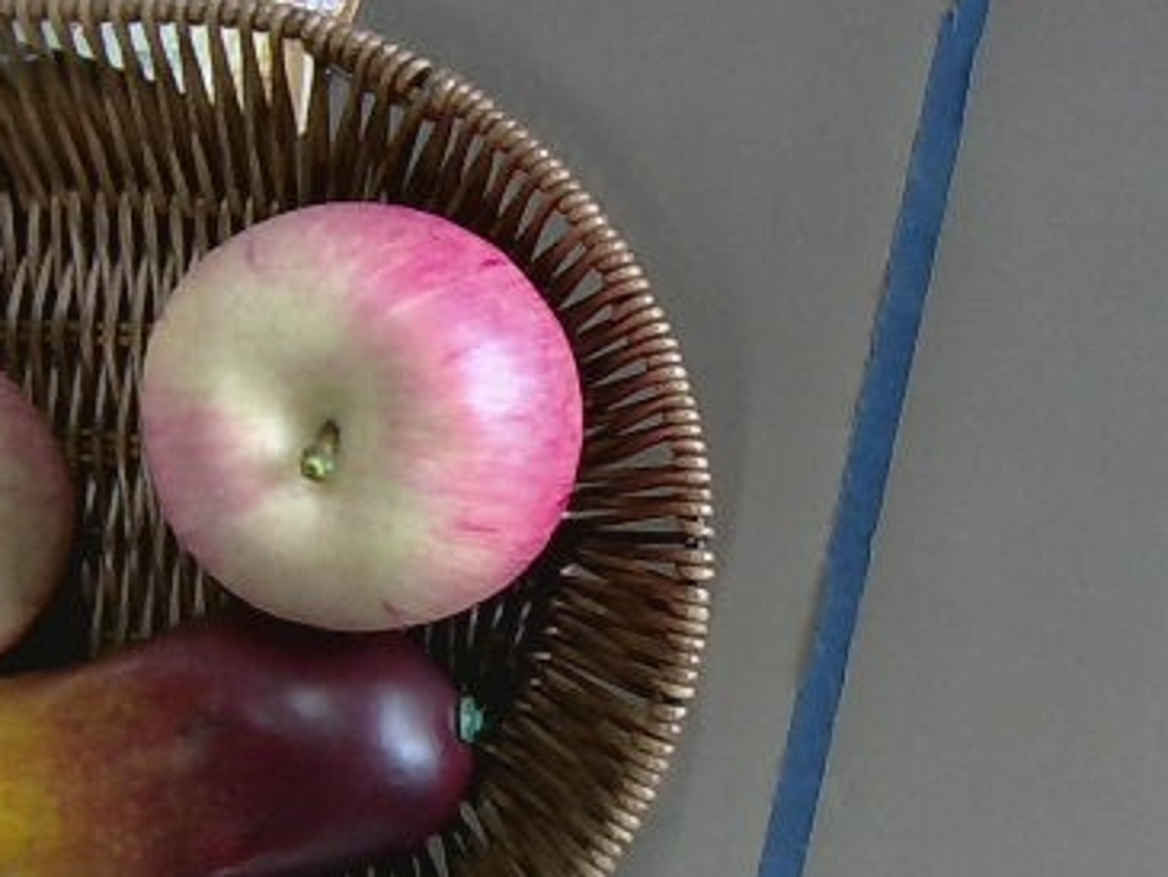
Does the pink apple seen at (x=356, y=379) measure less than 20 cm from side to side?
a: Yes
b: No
a: Yes
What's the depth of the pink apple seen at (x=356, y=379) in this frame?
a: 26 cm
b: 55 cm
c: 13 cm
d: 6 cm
a: 26 cm
